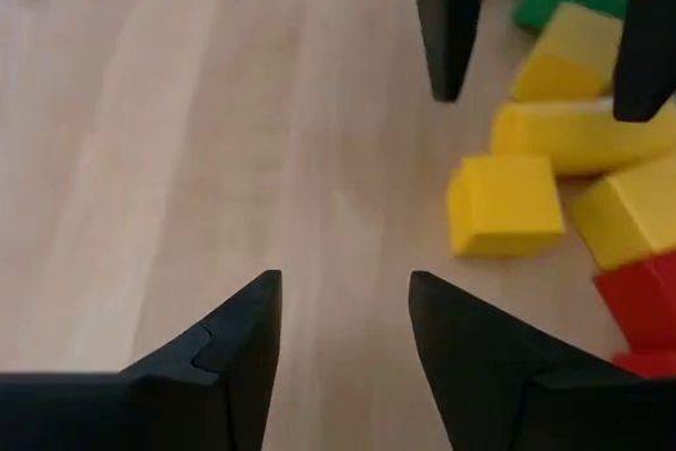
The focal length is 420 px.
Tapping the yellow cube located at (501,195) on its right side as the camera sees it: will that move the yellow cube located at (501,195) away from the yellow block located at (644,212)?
Yes
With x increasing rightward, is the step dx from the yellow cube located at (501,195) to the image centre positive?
No
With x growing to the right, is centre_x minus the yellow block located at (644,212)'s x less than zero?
Yes
